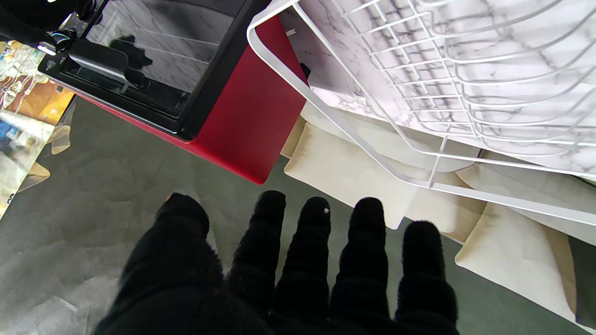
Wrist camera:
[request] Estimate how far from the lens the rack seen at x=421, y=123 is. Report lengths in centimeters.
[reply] 36.5 cm
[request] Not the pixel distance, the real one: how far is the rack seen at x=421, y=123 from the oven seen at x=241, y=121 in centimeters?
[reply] 25.4 cm
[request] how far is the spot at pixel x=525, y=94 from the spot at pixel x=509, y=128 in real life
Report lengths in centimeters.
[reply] 6.9 cm
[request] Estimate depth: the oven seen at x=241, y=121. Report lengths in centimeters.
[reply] 29.8 cm
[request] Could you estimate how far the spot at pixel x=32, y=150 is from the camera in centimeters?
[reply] 129.5 cm
